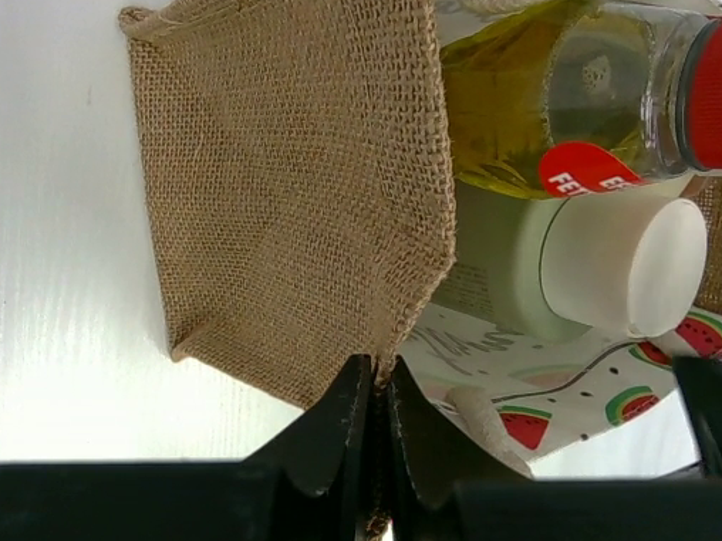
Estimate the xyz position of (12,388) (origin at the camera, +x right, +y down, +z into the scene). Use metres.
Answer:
(-0.131, 0.044, 0.207)

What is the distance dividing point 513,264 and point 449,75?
66 millimetres

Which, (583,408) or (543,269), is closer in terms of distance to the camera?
(543,269)

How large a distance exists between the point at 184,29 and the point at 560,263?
144 millimetres

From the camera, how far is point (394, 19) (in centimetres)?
12.1

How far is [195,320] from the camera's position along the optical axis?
0.225 metres

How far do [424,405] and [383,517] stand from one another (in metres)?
0.033

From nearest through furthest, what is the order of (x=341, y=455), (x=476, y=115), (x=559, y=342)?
(x=341, y=455)
(x=476, y=115)
(x=559, y=342)

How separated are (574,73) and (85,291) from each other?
0.187 meters

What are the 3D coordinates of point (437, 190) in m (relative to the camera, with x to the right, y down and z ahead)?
(0.017, -0.017, 0.121)

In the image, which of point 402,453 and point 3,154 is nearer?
point 402,453

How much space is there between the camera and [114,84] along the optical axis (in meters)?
0.211

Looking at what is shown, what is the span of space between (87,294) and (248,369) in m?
0.073

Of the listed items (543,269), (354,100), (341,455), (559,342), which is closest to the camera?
(341,455)

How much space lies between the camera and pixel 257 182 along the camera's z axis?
18.1 centimetres

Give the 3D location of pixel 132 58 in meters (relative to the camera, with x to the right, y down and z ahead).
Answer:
(-0.083, -0.077, 0.205)

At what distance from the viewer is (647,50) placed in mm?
128

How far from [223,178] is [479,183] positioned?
0.088 m

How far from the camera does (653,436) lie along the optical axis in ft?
1.783

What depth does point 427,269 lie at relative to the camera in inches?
4.96

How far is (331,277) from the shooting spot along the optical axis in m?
0.160

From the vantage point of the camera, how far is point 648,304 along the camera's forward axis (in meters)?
0.173
